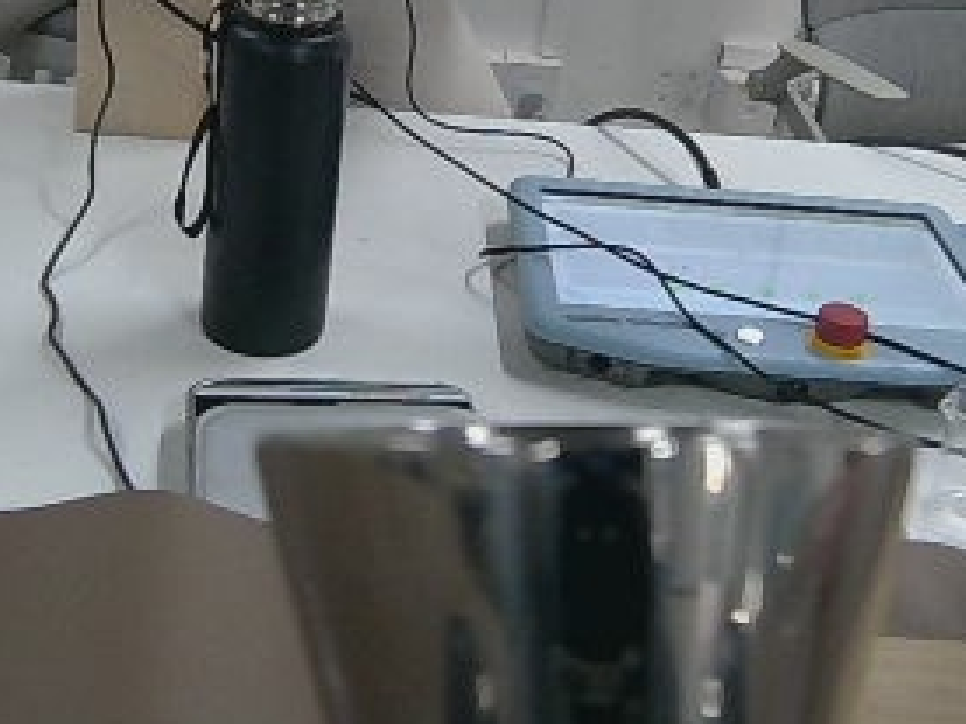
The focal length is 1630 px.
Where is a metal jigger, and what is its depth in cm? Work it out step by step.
Position in the image: (589, 641)
Opposite edges: (323, 694), (855, 694)
Apparent span = 855 - 323 = 532 px
True span: about 4.6 cm
Distance = focal length * true span / apparent span = 1630 * 4.6 / 532 = 14.1 cm
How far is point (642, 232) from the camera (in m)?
1.023
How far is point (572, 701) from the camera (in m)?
0.131
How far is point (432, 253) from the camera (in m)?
1.039
